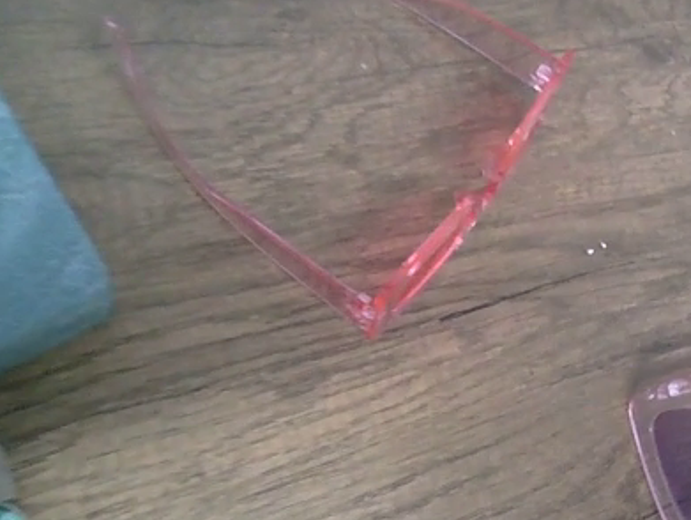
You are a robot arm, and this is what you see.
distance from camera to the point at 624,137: 33.4 centimeters
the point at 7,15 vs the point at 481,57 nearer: the point at 7,15
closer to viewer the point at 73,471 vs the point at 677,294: the point at 73,471
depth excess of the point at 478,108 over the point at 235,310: 5.9 centimeters
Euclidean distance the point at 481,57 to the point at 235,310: 16.9 centimeters
